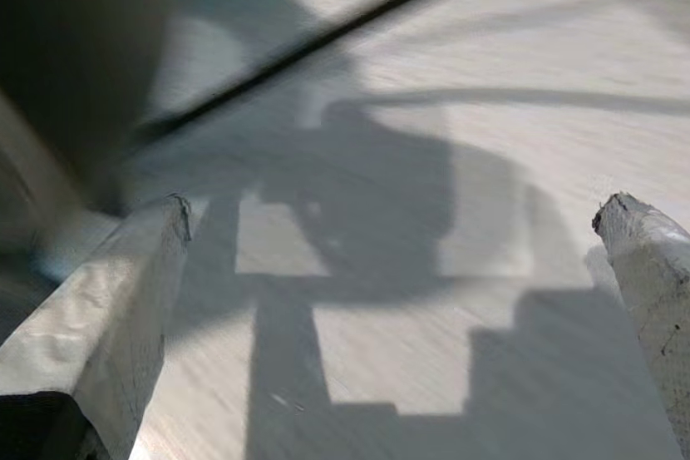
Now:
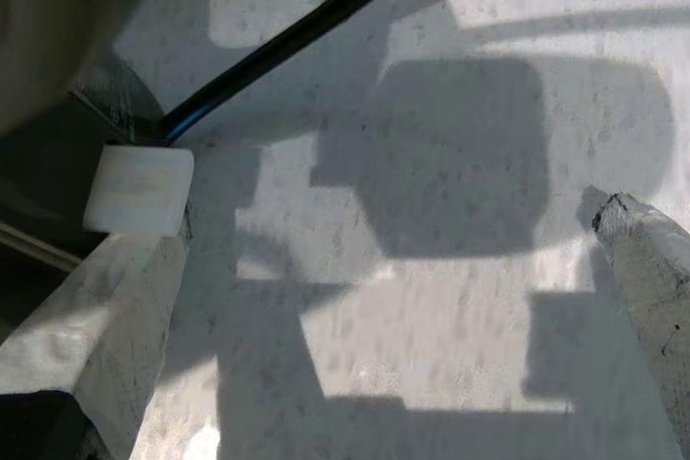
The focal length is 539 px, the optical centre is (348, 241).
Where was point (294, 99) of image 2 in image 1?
[225, 142]
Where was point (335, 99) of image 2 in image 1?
[260, 145]
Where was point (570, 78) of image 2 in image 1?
[452, 141]
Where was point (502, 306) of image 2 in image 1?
[387, 323]
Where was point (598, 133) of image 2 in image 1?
[470, 187]
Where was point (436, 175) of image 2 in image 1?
[340, 214]
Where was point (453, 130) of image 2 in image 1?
[357, 177]
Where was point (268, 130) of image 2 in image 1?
[201, 167]
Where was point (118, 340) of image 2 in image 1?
on the gripper
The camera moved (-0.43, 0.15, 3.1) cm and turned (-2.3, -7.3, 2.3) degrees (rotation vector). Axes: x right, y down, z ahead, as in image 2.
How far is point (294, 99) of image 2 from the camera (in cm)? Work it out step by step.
Match in image 1: (225, 142)
Lens distortion: small
Corrected for the turn = (225, 142) rotated by (2.3, 7.3, -2.3) degrees = (291, 125)
Disparity in y = 125 − 99 = 26 px
Pixels from centre = 125 − 241 = -116 px
Depth = (focal length × move down − pixels from centre × move ahead) ÷ disparity = (539 × 0.15 − (-116) × 3.1) ÷ 26 = (80.85 − (-359.6)) ÷ 26 = 440.45 ÷ 26 = 16.9 cm
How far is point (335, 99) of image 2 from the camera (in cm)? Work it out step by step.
Match in image 1: (260, 145)
Lens distortion: small
Corrected for the turn = (260, 145) rotated by (2.3, 7.3, -2.3) degrees = (325, 126)
Disparity in y = 126 − 99 = 27 px
Pixels from centre = 126 − 241 = -115 px
Depth = (focal length × move down − pixels from centre × move ahead) ÷ disparity = (539 × 0.15 − (-115) × 3.1) ÷ 27 = (80.85 − (-356.5)) ÷ 27 = 437.35 ÷ 27 = 16.2 cm
